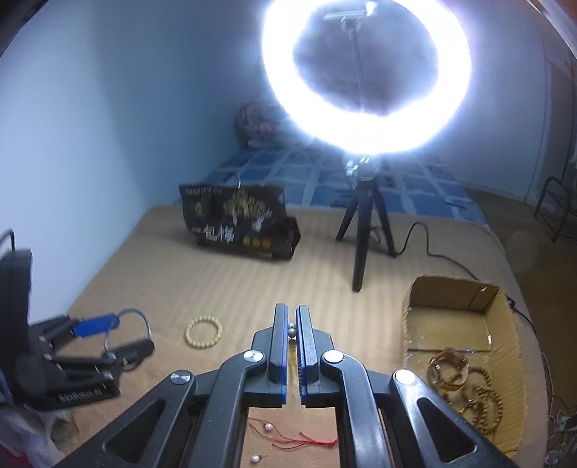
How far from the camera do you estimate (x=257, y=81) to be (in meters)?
1.210

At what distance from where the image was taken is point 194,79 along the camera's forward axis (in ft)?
2.351

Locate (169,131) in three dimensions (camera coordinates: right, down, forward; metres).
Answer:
(-0.407, -0.361, 0.672)

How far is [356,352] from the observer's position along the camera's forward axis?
0.885 ft

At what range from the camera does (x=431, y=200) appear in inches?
23.84

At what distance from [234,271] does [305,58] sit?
37.2 cm

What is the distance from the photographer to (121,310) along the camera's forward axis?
1.140ft

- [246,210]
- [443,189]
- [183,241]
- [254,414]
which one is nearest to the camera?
[254,414]

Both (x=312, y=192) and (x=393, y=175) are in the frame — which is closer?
(x=312, y=192)

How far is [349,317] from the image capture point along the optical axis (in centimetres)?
31.8

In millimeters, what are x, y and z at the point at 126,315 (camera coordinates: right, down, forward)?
(-306, 147, 339)

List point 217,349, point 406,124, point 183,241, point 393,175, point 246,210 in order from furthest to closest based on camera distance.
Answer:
point 393,175
point 183,241
point 246,210
point 217,349
point 406,124

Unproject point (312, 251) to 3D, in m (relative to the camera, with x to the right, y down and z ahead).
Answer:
(0.047, 0.034, 0.447)

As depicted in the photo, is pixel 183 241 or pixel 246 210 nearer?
pixel 246 210

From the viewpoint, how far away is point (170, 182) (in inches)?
28.40

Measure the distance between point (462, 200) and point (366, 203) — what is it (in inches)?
20.92

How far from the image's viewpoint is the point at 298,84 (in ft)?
0.864

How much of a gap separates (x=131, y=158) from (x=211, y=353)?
585 mm

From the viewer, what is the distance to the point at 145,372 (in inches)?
9.90

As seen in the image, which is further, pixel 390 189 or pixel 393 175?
pixel 393 175

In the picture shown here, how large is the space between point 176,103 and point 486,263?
1.026m

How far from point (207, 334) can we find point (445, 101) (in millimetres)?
451

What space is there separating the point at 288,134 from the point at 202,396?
1125mm
